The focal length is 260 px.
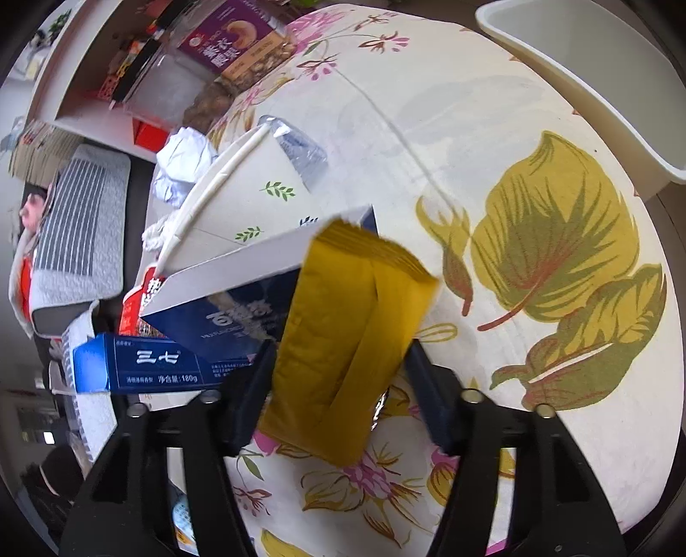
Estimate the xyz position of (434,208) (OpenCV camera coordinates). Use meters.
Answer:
(0.048, -0.037, 0.130)

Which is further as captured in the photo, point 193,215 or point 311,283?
point 193,215

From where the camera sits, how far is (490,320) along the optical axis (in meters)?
0.110

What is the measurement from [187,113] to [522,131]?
0.356 m

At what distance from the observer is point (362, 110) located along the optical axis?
161mm

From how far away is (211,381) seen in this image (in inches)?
5.86

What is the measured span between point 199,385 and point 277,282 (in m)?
0.111

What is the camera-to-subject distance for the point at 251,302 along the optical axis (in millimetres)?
91

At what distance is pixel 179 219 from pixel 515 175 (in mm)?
169

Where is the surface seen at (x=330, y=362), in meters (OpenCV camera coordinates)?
(-0.005, 0.030, 0.092)

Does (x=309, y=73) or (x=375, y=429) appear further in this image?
(x=309, y=73)

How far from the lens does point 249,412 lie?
76 millimetres

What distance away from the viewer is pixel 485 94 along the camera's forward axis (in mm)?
117

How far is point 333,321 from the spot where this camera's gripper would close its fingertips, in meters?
0.048

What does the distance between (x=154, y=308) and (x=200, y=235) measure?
1.63 inches

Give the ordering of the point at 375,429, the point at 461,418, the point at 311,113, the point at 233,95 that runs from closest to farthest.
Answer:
1. the point at 461,418
2. the point at 375,429
3. the point at 311,113
4. the point at 233,95

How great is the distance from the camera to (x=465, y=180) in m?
0.122

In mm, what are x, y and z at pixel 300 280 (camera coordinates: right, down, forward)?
(-13, 0, 82)

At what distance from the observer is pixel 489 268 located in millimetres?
113

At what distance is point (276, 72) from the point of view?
0.225m

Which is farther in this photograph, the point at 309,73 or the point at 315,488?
the point at 309,73

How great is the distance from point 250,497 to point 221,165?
0.263 metres

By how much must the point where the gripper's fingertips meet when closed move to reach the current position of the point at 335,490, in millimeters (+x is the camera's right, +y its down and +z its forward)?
(-6, 102, 4)

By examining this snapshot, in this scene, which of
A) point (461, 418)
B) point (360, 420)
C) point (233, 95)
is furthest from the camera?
point (233, 95)

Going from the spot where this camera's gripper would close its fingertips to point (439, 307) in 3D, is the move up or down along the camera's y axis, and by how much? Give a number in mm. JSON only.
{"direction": "up", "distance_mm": 23}

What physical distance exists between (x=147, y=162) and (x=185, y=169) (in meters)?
1.101

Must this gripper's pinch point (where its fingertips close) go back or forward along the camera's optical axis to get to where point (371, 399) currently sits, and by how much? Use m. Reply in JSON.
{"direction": "back", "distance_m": 0.029}
